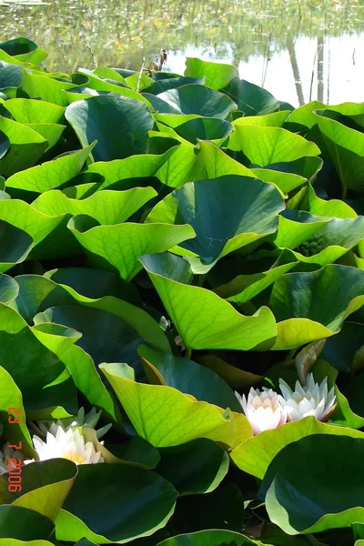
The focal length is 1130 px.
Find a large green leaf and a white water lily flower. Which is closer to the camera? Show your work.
Large green leaf: at (221, 213), depth ~ 218.2 cm
White water lily flower: at (65, 446), depth ~ 174.0 cm
Comparison: 174.0 < 218.2
Closer to the camera: white water lily flower
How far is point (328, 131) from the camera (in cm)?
251.7
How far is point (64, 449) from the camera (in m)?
1.74
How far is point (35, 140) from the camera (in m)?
2.41
